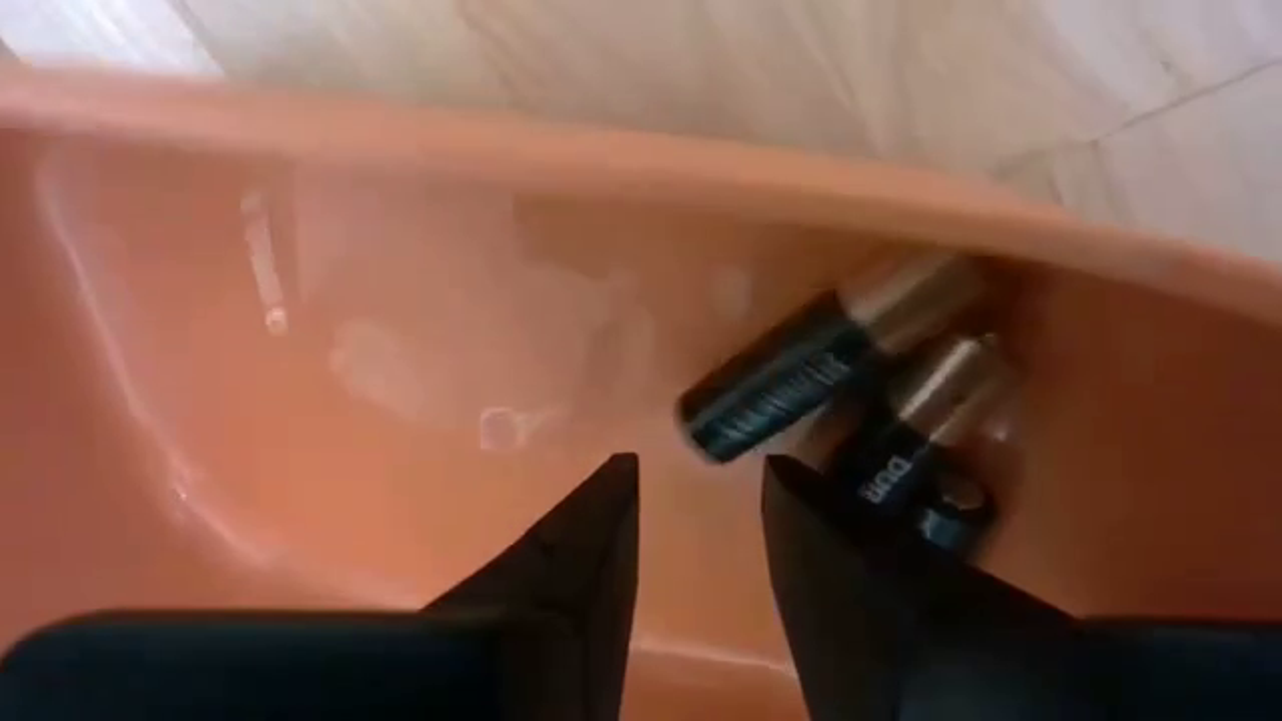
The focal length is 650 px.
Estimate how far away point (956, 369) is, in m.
0.10
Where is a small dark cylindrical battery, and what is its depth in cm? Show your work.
Location: (822, 353)
Opposite edges: (682, 426), (979, 277)
Size in pixels = sqrt((979 - 682)**2 + (426 - 277)**2) = 332 px
Actual size ~ 5.3 cm
Distance = focal length * actual size / size in pixels = 650 * 5.3 / 332 = 10.4 cm
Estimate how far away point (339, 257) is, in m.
0.13
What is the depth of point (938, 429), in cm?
10.4
